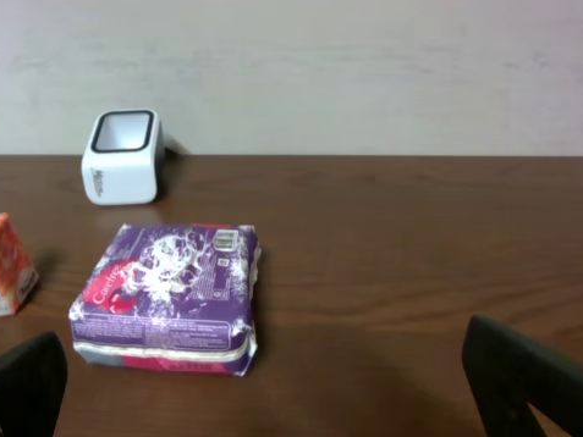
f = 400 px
The arm's lateral step to align the jaws with the white scanner is 156 millimetres to the left.
The remaining forward travel before the fingers are even with the white scanner is 381 millimetres.
